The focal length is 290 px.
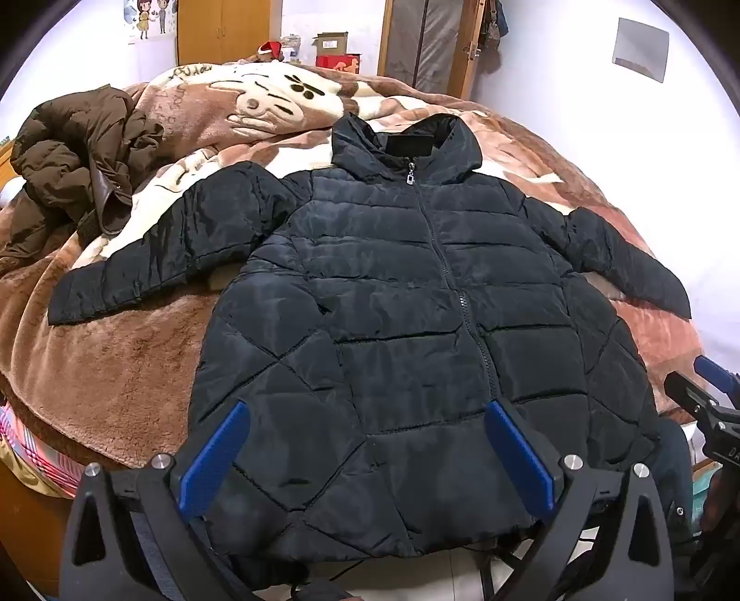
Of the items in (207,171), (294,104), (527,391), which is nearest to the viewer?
(527,391)

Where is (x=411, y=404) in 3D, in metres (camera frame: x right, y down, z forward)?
(0.037, 0.070, 0.220)

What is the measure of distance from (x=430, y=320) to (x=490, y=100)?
2.77 m

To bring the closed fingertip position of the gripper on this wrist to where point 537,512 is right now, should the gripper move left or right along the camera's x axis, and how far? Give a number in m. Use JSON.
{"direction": "right", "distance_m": 0.050}

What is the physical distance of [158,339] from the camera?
247 millimetres

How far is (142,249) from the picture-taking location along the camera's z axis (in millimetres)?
315

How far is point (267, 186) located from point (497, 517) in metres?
0.44

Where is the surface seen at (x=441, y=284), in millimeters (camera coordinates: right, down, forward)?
(85, -37, 307)

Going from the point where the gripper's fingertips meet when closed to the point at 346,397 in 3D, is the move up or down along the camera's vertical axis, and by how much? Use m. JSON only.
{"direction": "down", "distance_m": 0.030}

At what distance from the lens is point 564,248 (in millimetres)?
368

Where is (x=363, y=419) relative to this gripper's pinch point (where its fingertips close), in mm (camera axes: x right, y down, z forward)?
(-1, 45, 84)

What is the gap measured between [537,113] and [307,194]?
80.65 inches

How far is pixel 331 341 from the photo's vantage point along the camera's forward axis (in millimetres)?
250

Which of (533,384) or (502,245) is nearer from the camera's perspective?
(533,384)

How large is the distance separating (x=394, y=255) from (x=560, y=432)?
0.26 metres

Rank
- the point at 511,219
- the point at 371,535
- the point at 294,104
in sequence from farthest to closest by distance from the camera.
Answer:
the point at 294,104 > the point at 511,219 > the point at 371,535

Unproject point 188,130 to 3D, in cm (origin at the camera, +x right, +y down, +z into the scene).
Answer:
(-43.3, -46.1, 48.3)

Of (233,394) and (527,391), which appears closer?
(233,394)

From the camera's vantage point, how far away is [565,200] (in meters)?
0.51

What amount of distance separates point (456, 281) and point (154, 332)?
1.141 feet

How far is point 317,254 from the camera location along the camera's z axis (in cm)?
31.3

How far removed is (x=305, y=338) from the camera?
0.24 meters

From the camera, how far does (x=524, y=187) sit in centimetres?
53.6

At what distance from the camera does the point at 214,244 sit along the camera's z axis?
0.29m

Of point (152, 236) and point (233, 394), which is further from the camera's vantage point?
point (152, 236)

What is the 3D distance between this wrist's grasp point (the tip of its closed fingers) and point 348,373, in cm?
10.8

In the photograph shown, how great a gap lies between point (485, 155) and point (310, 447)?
793mm
